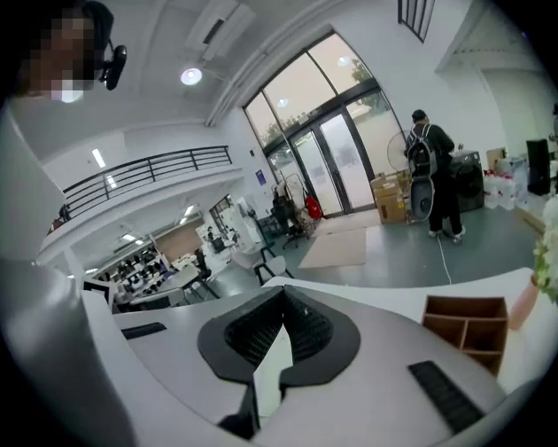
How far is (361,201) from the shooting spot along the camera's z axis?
2887mm

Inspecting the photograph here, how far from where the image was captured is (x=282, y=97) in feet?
9.484

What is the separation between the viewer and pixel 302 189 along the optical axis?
3.389 metres

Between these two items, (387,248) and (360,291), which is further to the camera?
(387,248)

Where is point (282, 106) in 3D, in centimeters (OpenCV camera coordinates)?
(8.5, -321.4, 300.2)

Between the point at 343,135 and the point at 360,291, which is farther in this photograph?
the point at 343,135

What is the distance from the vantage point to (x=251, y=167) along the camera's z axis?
4145 mm

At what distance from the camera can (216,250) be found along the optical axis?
5.415 meters

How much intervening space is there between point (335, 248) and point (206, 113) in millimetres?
5833

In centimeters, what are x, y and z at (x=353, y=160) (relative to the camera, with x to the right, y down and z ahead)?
(169.4, -142.5, 263.6)

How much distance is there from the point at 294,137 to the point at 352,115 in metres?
1.534

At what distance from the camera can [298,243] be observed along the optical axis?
3.001m

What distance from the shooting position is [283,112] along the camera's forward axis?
3068mm

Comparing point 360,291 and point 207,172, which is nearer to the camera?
point 360,291

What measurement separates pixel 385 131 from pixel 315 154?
1703mm

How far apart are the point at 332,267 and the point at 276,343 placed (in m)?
1.572

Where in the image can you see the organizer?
(468,325)

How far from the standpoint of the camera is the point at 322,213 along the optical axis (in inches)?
142.80
